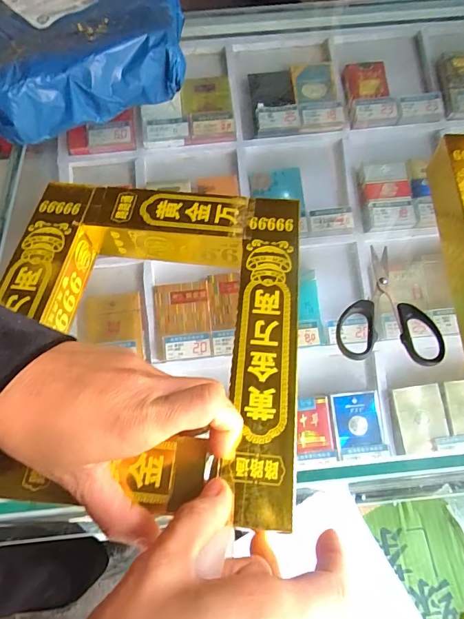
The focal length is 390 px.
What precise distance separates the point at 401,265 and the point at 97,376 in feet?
1.274

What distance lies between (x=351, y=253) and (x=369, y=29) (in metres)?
0.291

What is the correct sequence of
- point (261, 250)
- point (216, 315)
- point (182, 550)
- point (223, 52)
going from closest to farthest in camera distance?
point (182, 550) < point (261, 250) < point (216, 315) < point (223, 52)

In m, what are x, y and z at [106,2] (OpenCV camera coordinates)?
(-0.138, -0.338, 0.427)

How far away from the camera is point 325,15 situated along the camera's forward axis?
0.496m

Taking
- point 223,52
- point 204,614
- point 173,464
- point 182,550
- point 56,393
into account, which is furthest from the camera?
point 223,52

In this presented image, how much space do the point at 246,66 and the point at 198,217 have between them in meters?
0.325

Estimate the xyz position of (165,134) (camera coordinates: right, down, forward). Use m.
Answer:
(-0.084, -0.221, 0.492)

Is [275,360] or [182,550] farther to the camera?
[275,360]

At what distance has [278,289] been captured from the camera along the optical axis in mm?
272

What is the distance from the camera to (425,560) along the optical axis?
421 millimetres

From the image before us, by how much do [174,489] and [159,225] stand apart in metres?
0.191

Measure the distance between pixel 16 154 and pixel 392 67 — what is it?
0.496 metres

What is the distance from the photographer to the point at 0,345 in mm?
204

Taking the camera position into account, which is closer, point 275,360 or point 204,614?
point 204,614

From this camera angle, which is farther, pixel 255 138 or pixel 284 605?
pixel 255 138

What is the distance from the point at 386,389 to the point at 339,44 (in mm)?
446

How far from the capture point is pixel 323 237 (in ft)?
1.570

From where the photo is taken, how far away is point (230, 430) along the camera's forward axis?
0.685 ft

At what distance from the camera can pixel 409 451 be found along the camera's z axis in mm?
431

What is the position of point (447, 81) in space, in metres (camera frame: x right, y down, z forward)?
(0.266, -0.281, 0.479)

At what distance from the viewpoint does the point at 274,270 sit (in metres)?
0.279

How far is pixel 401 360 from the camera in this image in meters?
0.459
